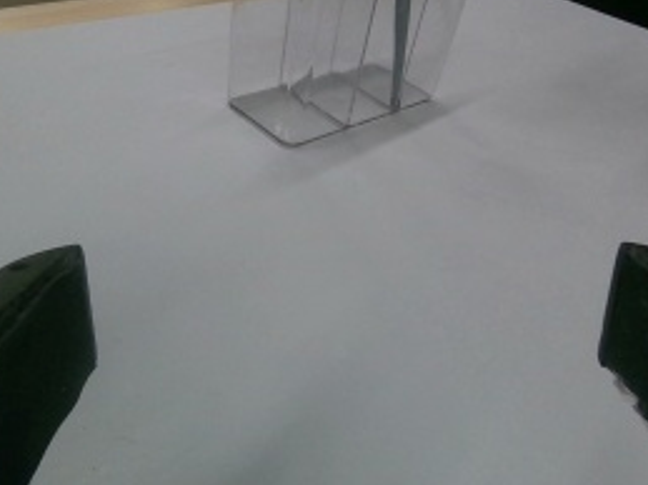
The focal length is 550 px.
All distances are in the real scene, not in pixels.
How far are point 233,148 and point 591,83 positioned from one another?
29.5 centimetres

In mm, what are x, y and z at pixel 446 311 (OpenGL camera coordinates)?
(47, -27, -215)

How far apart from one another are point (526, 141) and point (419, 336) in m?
0.184

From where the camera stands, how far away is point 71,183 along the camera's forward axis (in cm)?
23.2

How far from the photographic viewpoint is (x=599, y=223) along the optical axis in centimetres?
27.9

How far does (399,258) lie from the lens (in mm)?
234

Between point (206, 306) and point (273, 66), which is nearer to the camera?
point (206, 306)

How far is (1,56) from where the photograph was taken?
0.306 meters

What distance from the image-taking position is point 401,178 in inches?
11.02

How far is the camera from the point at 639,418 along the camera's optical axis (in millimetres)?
193

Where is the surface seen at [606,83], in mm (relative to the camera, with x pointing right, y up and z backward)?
(215, 121, -423)

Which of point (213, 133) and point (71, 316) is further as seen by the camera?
point (213, 133)

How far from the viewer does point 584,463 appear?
0.578 ft

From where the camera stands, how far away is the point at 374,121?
0.320 m

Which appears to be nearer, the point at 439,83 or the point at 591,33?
the point at 439,83

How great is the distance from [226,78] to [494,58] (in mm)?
219

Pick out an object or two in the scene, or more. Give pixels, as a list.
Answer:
- clear plastic organiser (351, 33)

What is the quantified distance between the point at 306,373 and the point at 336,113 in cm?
15.7
